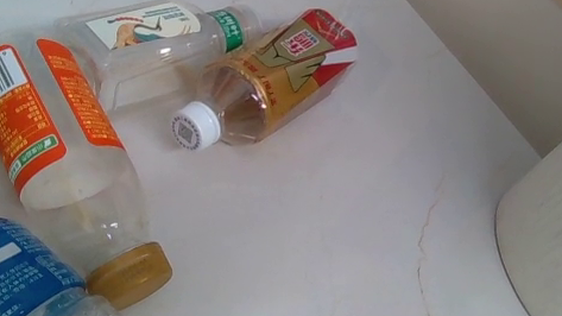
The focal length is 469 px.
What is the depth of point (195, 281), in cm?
27.8
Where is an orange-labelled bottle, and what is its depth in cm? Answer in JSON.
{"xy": [45, 135], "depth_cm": 22.8}
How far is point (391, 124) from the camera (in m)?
0.464
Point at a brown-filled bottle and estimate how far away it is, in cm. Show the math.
Location: (271, 81)
Edges: (241, 48), (287, 122)
Size in pixels = sqrt((287 - 241)^2 + (122 - 48)^2) = 87 px
Real size: about 6.2 cm
Depth = focal length * real size / size in pixels = 469 * 6.2 / 87 = 33.4 cm
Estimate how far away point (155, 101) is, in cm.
32.8
